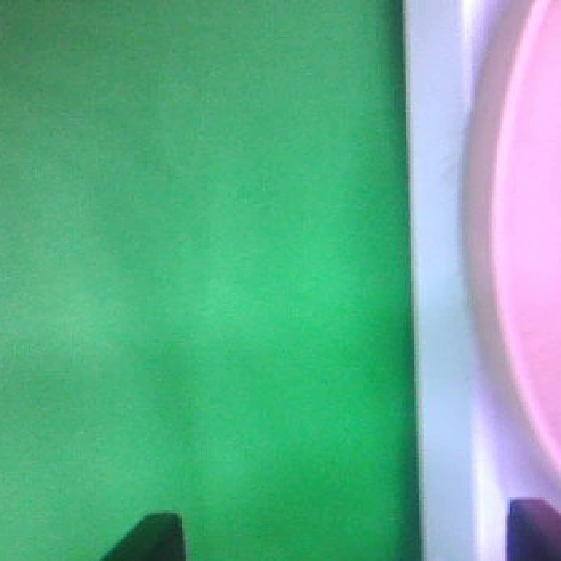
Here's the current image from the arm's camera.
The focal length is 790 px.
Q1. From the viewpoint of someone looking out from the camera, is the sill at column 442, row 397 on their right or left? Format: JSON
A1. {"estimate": "right"}

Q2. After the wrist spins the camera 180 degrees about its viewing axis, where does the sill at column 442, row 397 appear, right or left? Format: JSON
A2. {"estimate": "left"}

